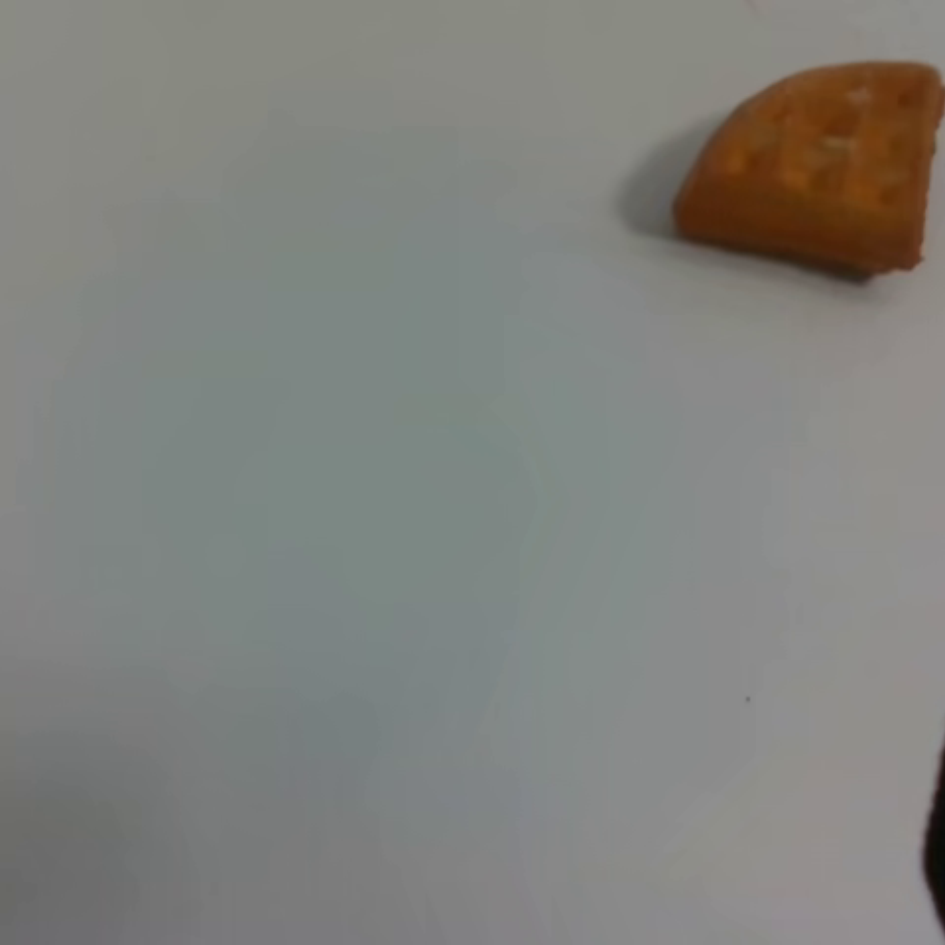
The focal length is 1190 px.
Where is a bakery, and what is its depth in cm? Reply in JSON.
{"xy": [814, 166], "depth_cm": 42.3}
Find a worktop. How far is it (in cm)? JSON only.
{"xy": [254, 495], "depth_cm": 41.0}
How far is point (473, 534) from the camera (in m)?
0.40
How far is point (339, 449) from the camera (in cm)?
41.9
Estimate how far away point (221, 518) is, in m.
0.41
